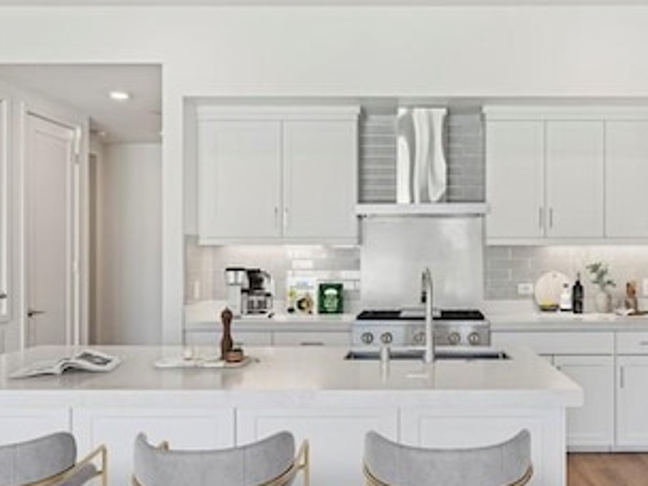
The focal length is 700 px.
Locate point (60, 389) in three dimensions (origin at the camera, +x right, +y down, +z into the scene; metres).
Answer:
(-0.84, 0.48, 2.38)

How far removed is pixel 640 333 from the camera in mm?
4436

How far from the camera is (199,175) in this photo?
5.02 meters

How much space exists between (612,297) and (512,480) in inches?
137

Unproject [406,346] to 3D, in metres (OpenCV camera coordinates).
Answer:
(0.52, 0.65, 4.32)

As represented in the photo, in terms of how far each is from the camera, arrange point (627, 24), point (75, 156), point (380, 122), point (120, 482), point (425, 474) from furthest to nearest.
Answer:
1. point (75, 156)
2. point (380, 122)
3. point (627, 24)
4. point (120, 482)
5. point (425, 474)

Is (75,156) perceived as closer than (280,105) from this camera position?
No

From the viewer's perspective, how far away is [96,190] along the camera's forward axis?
7552 mm

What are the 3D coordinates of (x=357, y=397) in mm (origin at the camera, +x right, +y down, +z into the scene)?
(111, 492, 2220)

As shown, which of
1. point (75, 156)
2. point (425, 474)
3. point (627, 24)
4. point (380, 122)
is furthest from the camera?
point (75, 156)

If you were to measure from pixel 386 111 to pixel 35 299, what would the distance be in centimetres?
298

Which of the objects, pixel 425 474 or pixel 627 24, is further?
pixel 627 24

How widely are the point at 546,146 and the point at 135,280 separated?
15.1 feet

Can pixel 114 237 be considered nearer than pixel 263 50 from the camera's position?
No

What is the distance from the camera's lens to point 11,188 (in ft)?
17.3

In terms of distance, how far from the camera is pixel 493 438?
235 centimetres

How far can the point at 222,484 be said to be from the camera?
1.95m

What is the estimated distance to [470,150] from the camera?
16.8 ft

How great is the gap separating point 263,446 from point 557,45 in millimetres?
3496

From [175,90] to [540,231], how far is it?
2.60 metres

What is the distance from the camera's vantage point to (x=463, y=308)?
5.06 meters

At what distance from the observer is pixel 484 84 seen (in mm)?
4495

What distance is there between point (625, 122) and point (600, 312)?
135cm
